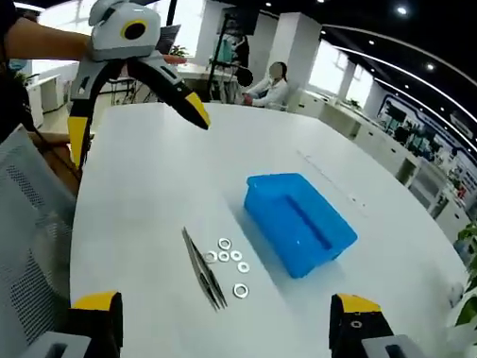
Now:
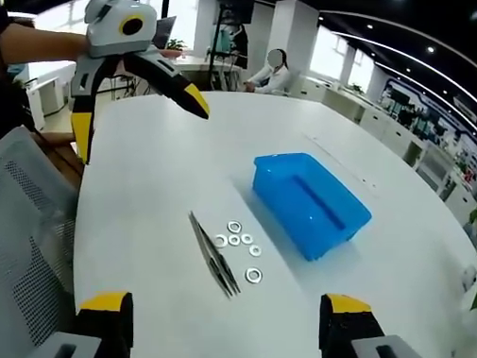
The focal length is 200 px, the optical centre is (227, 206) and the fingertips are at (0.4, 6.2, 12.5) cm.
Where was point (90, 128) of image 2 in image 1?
[85, 134]
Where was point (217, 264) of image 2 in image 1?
[207, 279]
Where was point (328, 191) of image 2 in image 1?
[317, 211]
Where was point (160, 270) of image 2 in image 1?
[152, 282]
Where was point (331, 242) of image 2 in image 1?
[316, 261]
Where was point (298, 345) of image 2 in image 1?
[284, 356]
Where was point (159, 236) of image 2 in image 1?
[152, 249]
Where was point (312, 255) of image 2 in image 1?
[297, 273]
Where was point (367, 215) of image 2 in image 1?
[353, 237]
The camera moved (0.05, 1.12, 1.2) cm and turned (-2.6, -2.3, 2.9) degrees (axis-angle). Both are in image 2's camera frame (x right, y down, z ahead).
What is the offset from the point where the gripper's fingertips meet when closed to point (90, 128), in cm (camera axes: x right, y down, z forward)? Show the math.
In image 1: (85, 134)
Lens distortion: too large to triangulate
Estimated depth: about 13.5 cm
Right of the camera: about -12.1 cm
Down from the camera: about -6.8 cm
From the fingertips = (right, down, depth) - fingertips = (-12.1, -6.8, 13.5) - (0.4, 6.2, 12.5) = (-12.5, -13.0, 1.0) cm
Would closing now pinch that exact spot? no
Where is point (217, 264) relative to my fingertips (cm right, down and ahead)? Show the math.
In image 1: (207, 279)
Lens distortion: small
Corrected for the turn = (207, 279) rotated by (2.6, 2.3, -2.9) degrees = (219, 269)
Shift in y = 269 - 264 = 5 px, too small to triangulate
Estimated depth: about 21.7 cm
Right of the camera: about -1.1 cm
Down from the camera: about 6.5 cm
From the fingertips = (right, down, depth) - fingertips = (-1.1, 6.5, 21.7) - (0.4, 6.2, 12.5) = (-1.5, 0.3, 9.2) cm
Would closing now pinch that exact spot? no
